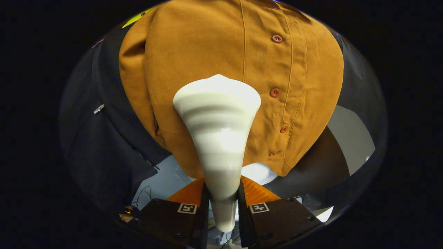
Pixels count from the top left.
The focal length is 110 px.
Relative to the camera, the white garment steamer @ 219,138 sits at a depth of 10 centimeters.
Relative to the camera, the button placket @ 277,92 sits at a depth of 14 centimeters.
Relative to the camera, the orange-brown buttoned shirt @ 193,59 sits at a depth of 11 centimeters.
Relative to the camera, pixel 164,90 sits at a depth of 13 centimeters.
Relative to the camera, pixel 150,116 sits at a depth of 18 centimeters.
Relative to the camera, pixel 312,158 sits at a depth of 21 centimeters.
